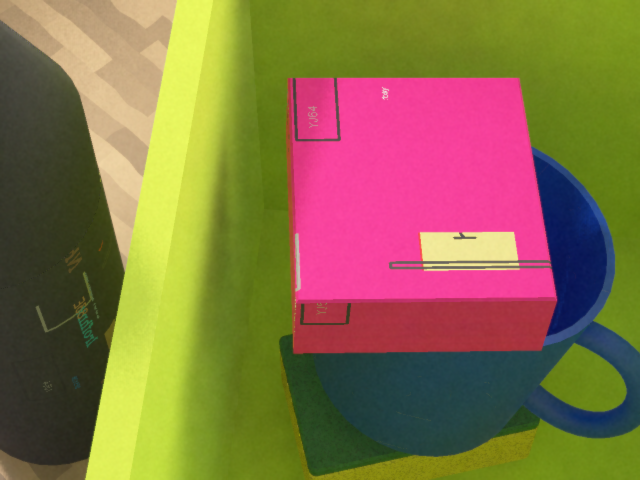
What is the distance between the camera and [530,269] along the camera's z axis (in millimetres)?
423

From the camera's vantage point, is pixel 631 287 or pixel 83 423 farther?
pixel 631 287

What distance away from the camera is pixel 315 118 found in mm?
456

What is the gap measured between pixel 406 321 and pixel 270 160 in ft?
0.66

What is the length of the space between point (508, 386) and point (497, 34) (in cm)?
13.2

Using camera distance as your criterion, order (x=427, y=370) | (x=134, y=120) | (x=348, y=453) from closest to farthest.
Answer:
1. (x=427, y=370)
2. (x=348, y=453)
3. (x=134, y=120)

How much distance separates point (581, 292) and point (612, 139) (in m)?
0.09

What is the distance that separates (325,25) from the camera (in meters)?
0.53

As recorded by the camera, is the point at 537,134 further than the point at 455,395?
Yes

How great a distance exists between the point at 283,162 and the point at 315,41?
0.281 ft

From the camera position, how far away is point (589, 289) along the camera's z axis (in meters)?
0.49

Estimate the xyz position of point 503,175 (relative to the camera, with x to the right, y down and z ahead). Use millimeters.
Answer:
(58, -20, 445)

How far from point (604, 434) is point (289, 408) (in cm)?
13.6

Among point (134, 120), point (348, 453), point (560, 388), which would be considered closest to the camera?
point (348, 453)

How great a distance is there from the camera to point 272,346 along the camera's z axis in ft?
1.99

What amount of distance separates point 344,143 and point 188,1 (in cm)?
6.8

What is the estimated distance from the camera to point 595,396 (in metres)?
0.59

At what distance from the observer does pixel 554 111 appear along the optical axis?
55.9cm

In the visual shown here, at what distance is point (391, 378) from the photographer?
19.37 inches

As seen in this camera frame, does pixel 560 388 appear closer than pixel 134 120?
Yes

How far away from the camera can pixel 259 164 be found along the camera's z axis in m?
0.60

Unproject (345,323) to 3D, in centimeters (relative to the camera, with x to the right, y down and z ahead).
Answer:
(0.8, 2.5, 42.3)

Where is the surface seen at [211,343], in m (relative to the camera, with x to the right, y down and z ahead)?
(-0.038, 0.036, 0.489)
